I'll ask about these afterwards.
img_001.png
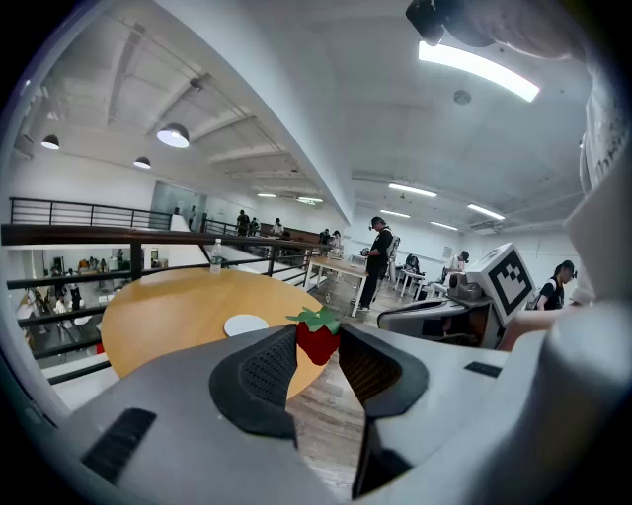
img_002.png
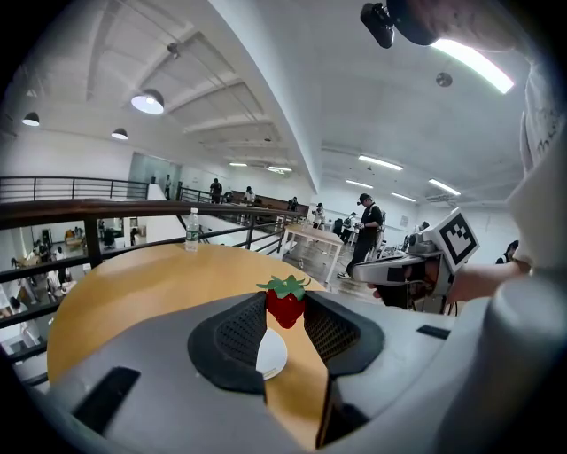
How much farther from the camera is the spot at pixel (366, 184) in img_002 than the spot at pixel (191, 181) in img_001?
1.22 metres
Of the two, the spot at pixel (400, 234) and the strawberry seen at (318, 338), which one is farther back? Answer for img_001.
the spot at pixel (400, 234)
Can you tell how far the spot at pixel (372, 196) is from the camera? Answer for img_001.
~5.83 metres
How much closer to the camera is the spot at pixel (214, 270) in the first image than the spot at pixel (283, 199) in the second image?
5.01 metres
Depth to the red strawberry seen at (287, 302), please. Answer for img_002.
~0.09 metres
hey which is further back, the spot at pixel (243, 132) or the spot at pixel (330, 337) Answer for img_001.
the spot at pixel (243, 132)
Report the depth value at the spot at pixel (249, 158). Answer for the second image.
~5.68 metres
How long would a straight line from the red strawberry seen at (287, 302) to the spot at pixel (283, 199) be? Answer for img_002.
~5.91 metres
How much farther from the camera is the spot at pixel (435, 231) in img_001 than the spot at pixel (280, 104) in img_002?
4.49 metres
